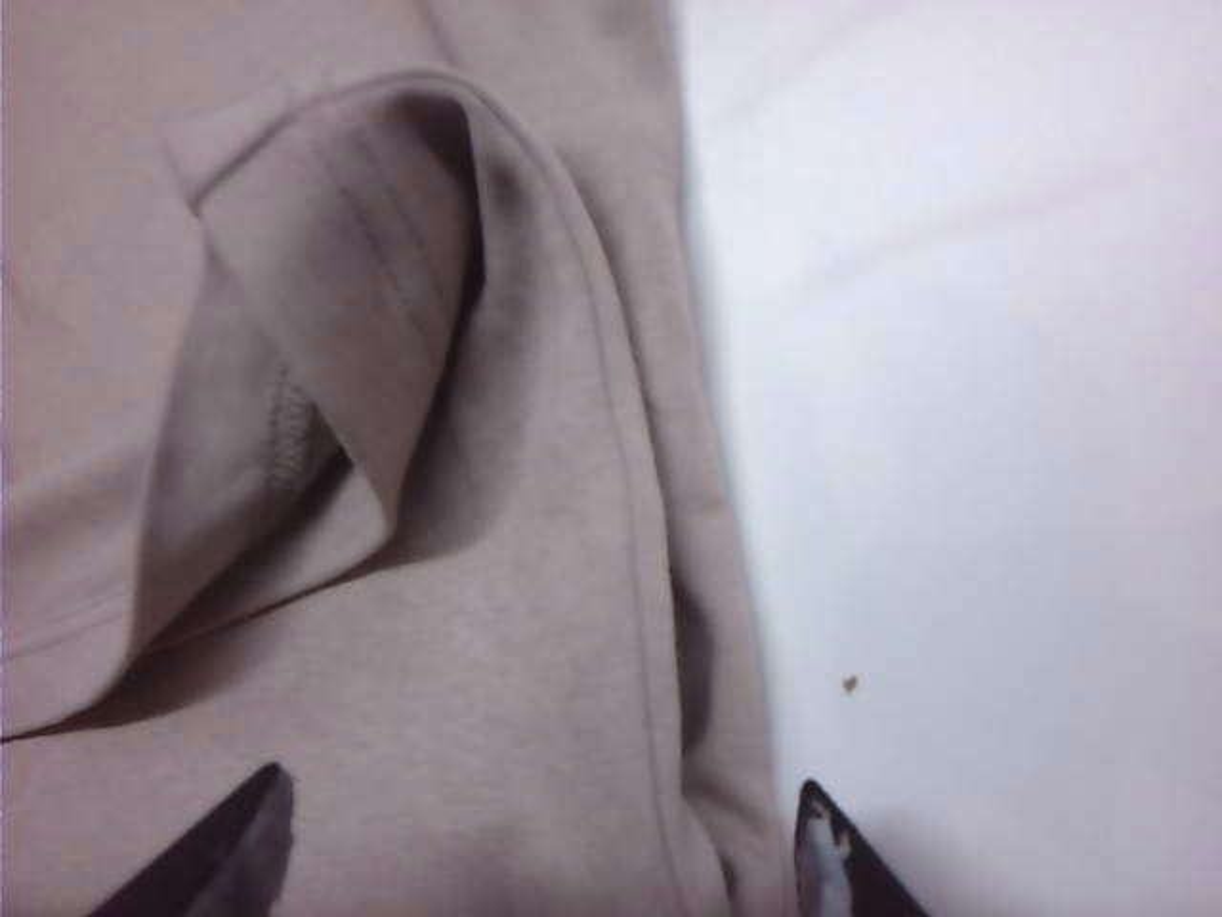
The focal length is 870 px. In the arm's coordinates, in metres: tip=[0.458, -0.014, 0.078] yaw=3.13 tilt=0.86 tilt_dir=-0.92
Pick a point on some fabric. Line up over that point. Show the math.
Fabric: at (472, 421)
Going straight down, the gripper lands at: (690, 741)
Gap right in the image ≈ -0.040 m
Gap up in the image ≈ 0.047 m
Image right, in the arm's axes = (cos(yaw), sin(yaw)) = (cos(3.13), sin(3.13)) = (-1.000, 0.012)
Image up, in the arm's axes = (-sin(yaw), cos(yaw)) = (-0.012, -1.000)
Move = gap right × image right + gap up × image up = -0.040 × (-1.000, 0.012) + 0.047 × (-0.012, -1.000) = (0.039, -0.047) m
Goal = tip + move = (0.458, -0.014) + (0.039, -0.047) = (0.497, -0.061) m
Distance to move = √(0.039² + (-0.047)²) = 0.061 m
Lined up before moving (within 0.02 m)? 0.061 ≥ 0.02, so no
